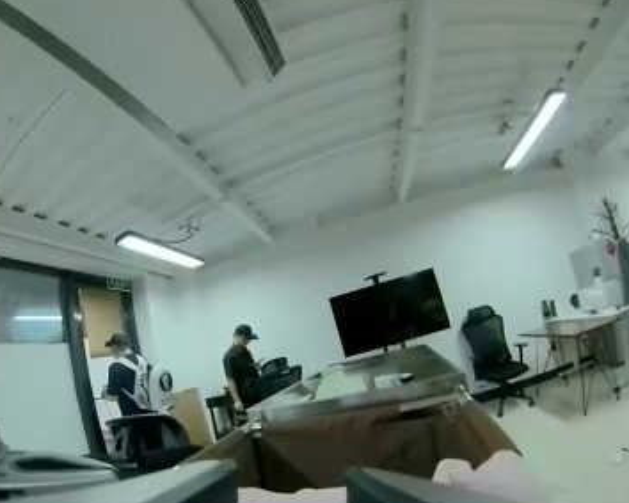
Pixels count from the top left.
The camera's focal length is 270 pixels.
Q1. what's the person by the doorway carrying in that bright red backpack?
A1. The backpack on the person by the doorway is white, not red, and its contents can't be seen.

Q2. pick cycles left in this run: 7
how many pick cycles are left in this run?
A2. There are 7 pick cycles left.

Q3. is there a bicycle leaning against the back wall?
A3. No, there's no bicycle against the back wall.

Q4. Work out how far the spot near (x=382, y=438) is from the camera's viewpoint. I need it in cm.
A4. About 38 cm.

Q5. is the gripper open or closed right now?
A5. The gripper is open, with a clear gap between its two jaws.

